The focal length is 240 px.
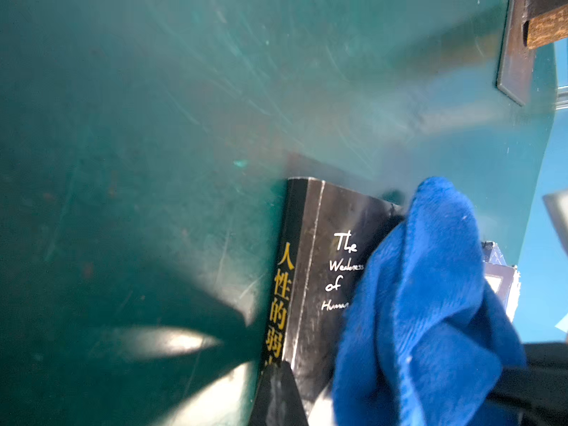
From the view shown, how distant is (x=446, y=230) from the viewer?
12.4 cm

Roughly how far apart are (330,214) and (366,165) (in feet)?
0.17

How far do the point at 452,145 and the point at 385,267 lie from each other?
0.15 metres

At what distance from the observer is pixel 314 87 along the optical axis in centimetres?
10.0

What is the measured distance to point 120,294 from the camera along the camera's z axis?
2.57 inches

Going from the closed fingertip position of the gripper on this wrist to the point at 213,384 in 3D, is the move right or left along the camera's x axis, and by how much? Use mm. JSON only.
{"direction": "left", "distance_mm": 24}

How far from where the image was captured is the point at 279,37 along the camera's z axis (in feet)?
0.29

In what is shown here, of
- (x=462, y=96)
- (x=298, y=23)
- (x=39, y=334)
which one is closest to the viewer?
(x=39, y=334)

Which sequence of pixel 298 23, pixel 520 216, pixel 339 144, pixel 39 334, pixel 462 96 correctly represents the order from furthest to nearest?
pixel 520 216
pixel 462 96
pixel 339 144
pixel 298 23
pixel 39 334

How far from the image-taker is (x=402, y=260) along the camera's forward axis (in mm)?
110

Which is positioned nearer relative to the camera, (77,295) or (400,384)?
(77,295)

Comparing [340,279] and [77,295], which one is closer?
[77,295]

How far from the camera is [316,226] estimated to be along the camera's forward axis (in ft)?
0.29

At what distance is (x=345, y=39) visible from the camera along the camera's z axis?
10.7 centimetres

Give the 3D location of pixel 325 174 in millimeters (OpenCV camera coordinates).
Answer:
(19, -16, 110)

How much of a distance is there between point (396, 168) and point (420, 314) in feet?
0.26

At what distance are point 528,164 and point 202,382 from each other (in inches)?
23.30

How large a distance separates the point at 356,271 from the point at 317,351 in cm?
3.5

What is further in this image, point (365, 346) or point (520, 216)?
point (520, 216)

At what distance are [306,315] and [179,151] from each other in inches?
2.75

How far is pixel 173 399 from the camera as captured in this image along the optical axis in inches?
3.08

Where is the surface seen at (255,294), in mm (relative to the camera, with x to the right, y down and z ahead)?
(-12, 30, 93)

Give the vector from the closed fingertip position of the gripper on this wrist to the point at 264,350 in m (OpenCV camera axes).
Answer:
(-0.006, 0.000, 0.003)

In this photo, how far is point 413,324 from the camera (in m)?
0.11

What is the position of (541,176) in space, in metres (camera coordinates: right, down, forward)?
(0.566, -0.075, 0.538)

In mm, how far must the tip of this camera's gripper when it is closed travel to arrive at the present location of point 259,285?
27

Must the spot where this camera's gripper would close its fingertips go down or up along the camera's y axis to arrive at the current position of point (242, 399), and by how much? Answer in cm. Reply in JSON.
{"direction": "down", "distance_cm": 2.0}
